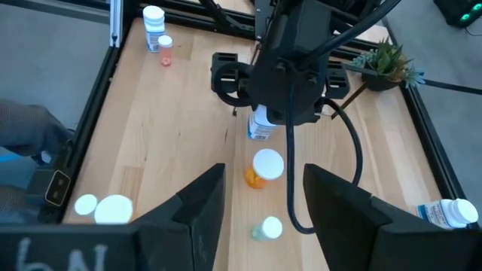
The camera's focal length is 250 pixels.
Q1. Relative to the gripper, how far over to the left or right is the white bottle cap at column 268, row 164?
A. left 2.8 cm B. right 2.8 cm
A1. B

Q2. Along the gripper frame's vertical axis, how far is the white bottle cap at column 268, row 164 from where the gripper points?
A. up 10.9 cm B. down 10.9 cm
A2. B

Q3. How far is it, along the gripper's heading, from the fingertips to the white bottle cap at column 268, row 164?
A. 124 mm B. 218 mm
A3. B

